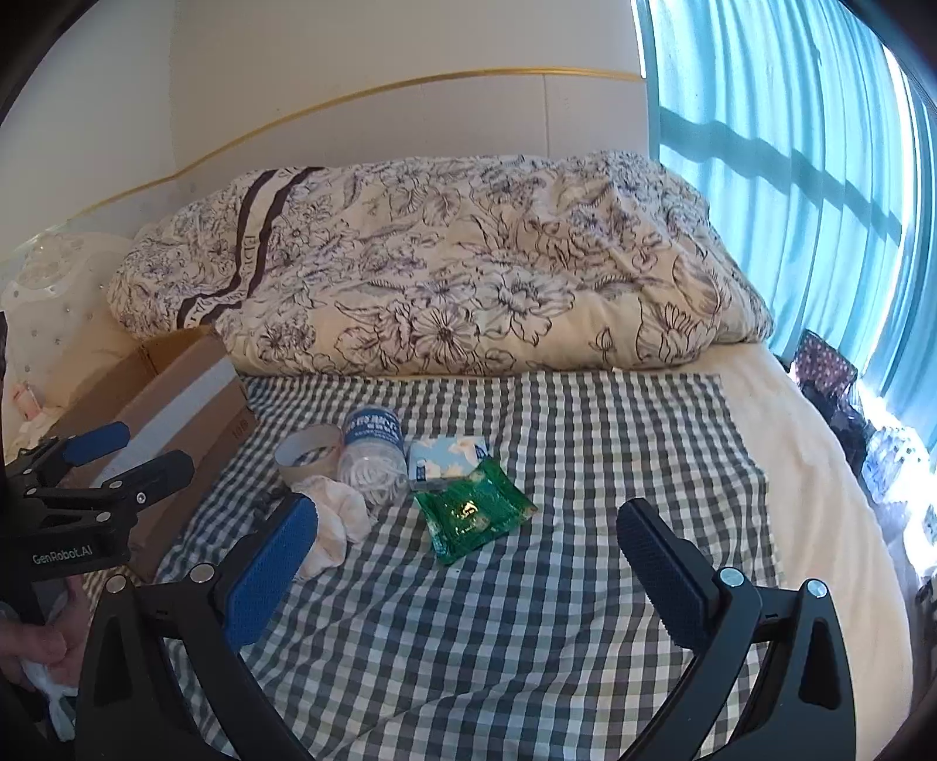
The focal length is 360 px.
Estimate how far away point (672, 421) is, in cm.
33.4
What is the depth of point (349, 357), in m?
0.473
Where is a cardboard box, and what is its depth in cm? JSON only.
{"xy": [177, 392], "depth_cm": 28.8}
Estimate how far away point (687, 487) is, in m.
0.272
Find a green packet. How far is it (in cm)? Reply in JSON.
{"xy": [483, 506], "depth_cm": 28.6}
